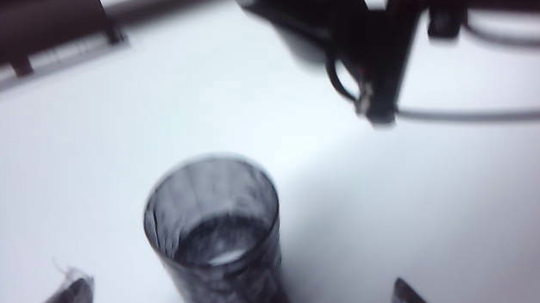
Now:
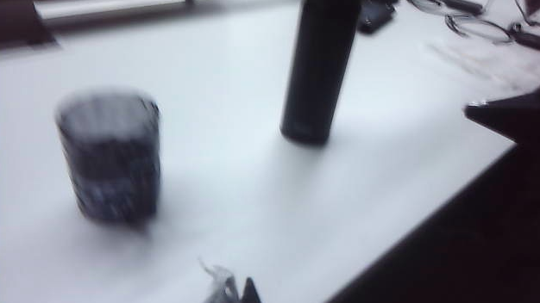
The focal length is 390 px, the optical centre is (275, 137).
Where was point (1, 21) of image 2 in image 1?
[63, 18]
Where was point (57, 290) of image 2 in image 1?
out of view
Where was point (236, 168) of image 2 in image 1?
[368, 217]
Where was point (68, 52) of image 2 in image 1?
[141, 50]
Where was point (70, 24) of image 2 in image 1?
[137, 10]
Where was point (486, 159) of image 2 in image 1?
out of view
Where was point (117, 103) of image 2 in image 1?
[217, 169]
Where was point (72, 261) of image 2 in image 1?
out of view
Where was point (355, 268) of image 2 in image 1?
out of view
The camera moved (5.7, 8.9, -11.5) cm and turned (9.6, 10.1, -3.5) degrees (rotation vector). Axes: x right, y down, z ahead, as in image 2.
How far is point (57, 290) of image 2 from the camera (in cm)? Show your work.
In image 1: out of view, so can't triangulate
Estimated depth ≈ 29.1 cm
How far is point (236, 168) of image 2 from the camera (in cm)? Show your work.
In image 1: (368, 217)
Lens distortion: small
Without the rotation = (368, 217) rotated by (-9.6, -10.1, 3.5) degrees = (293, 289)
Parallax in y = 289 − 168 = 121 px
Pixels from centre = 289 − 137 = 152 px
Depth = (focal length × move down − pixels from centre × move ahead) / parallax = (390 × 8.9 − 152 × (-11.5)) / 121 = (3471 − (-1748)) / 121 = 5219 / 121 = 43.1 cm
